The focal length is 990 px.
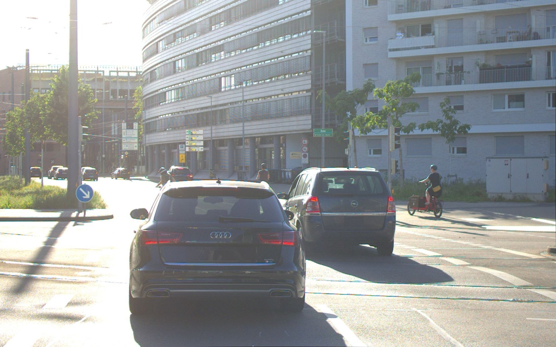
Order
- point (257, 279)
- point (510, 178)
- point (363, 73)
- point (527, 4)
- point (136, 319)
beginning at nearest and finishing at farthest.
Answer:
point (257, 279) → point (136, 319) → point (510, 178) → point (527, 4) → point (363, 73)

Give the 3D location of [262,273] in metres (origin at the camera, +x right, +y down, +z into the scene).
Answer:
(-0.13, 0.97, 9.32)

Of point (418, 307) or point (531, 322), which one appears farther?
point (418, 307)

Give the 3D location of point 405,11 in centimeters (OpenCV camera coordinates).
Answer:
(973, -1188, 7451)

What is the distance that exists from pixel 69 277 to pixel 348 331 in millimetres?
6914

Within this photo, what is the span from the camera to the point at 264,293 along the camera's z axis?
9238 millimetres

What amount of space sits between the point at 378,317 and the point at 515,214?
25.9 m

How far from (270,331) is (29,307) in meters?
3.52

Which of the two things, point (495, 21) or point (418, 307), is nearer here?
point (418, 307)

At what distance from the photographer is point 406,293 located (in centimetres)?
1335

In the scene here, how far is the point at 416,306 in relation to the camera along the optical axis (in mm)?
11894

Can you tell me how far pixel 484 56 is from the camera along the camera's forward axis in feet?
232

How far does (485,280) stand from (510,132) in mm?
56620

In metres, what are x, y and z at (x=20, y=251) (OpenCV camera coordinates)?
(-5.17, 1.63, 20.05)

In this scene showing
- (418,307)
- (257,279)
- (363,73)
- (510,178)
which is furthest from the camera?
(363,73)

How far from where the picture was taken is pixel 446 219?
33940 millimetres

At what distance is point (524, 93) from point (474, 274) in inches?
2203

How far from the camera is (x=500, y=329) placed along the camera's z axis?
32.0 ft

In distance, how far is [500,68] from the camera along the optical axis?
229 ft

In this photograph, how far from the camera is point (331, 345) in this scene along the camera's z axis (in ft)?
29.8

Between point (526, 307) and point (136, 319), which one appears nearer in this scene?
point (136, 319)

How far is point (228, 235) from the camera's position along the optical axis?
933cm

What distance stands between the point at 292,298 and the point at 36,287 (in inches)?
235
